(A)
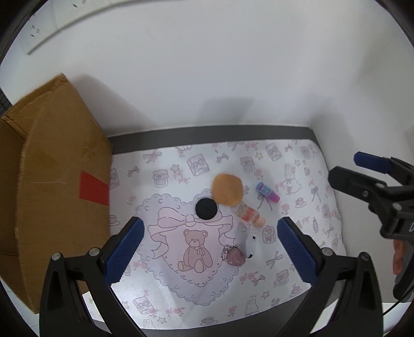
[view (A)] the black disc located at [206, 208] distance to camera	28.1 cm
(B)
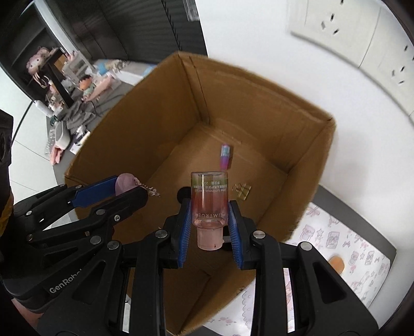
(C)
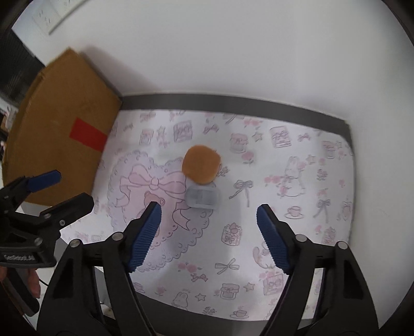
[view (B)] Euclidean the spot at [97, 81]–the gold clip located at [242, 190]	88.6 cm
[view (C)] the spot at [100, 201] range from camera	27.8 cm
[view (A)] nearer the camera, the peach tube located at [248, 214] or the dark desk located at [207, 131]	the peach tube
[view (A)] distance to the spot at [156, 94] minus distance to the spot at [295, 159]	-11.9 cm
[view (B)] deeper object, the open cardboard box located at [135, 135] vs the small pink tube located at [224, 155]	the small pink tube
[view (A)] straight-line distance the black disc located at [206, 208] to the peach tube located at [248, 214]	7.9 cm
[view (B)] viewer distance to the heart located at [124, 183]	13.8 cm
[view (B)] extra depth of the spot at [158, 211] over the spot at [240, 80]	12.9 cm
